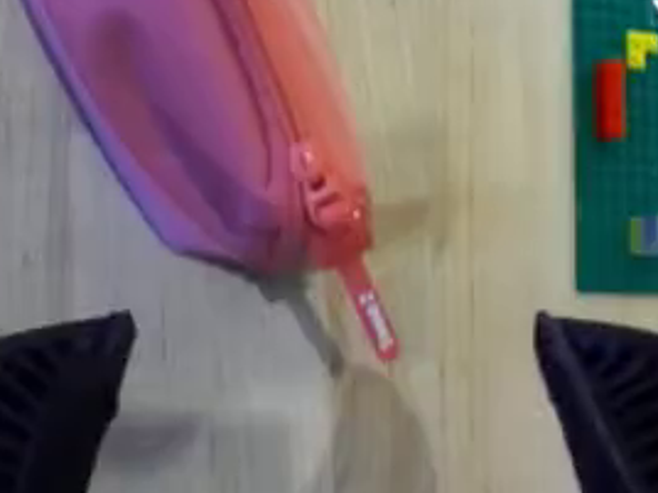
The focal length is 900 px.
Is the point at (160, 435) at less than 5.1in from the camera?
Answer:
no
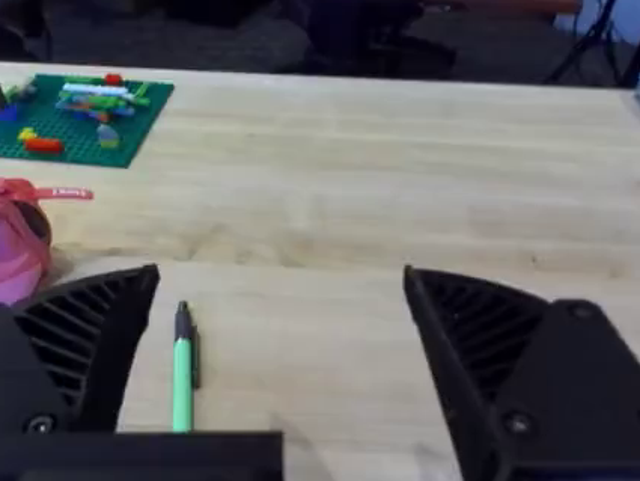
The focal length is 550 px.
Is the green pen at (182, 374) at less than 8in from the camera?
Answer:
no
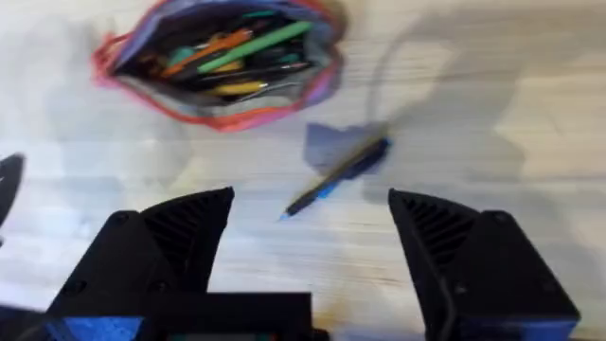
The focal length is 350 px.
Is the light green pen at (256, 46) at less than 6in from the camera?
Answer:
no
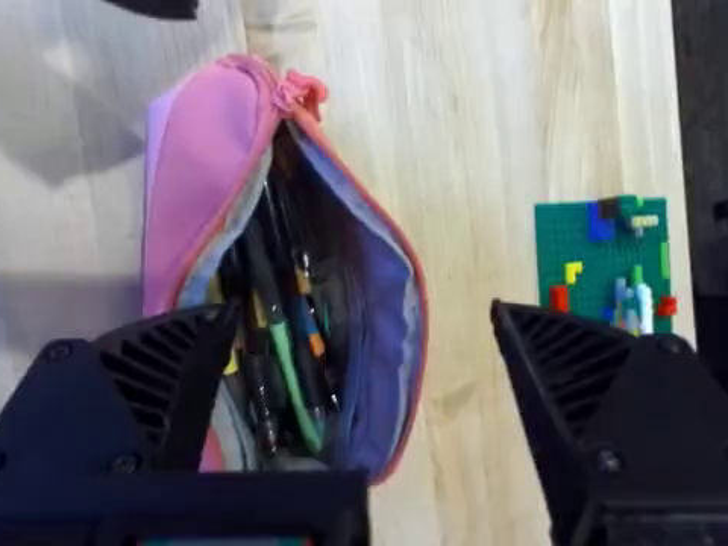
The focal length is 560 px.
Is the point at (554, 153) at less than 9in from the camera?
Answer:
no
